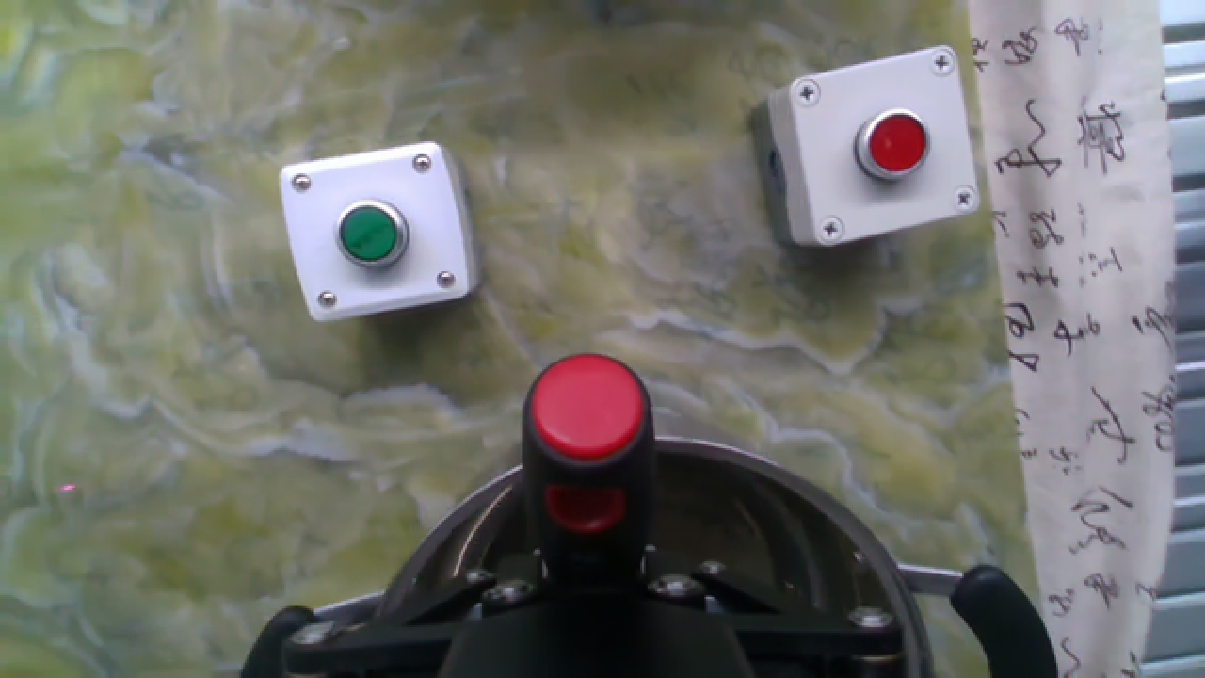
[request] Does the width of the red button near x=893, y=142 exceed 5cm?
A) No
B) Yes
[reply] A) No
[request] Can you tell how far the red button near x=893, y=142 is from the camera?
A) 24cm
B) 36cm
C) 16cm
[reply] B) 36cm
